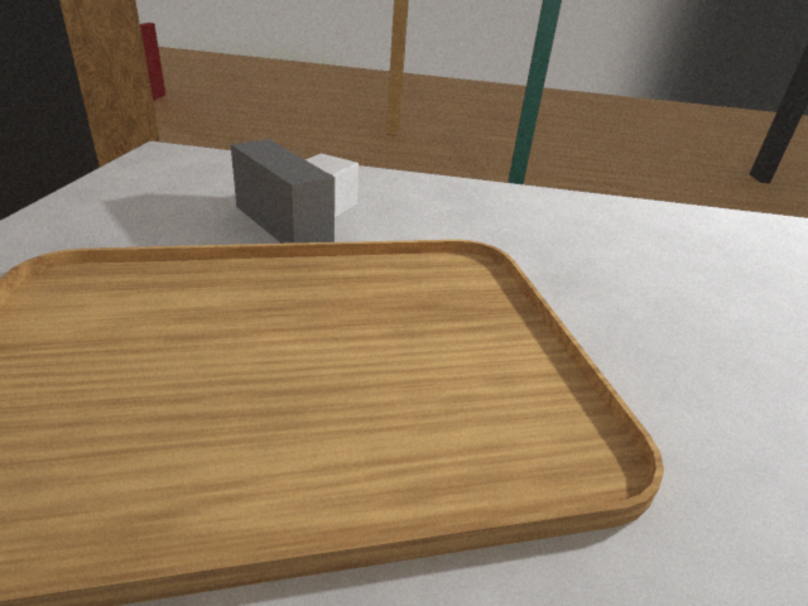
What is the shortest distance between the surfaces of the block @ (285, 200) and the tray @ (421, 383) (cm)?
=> 0.6 cm.
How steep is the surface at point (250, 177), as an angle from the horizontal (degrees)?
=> 90 deg.
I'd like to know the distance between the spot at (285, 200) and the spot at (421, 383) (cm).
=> 16.7 cm.
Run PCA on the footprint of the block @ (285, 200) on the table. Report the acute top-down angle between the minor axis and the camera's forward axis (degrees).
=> 51 deg.
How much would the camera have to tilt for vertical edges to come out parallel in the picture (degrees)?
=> 33 deg.
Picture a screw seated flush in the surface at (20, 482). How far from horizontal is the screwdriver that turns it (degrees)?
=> 90 deg.
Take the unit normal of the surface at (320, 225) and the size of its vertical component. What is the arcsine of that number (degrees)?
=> 0 deg.
